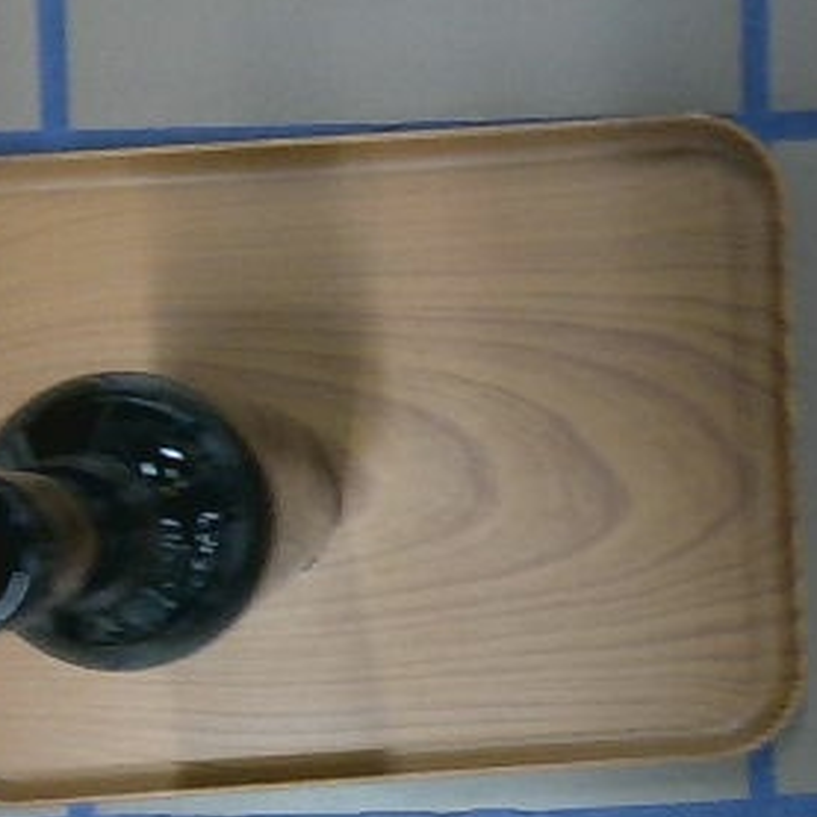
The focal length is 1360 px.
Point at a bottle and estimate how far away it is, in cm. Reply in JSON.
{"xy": [122, 523], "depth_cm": 28.2}
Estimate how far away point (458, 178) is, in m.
0.473
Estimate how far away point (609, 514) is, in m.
0.481
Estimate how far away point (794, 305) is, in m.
0.481
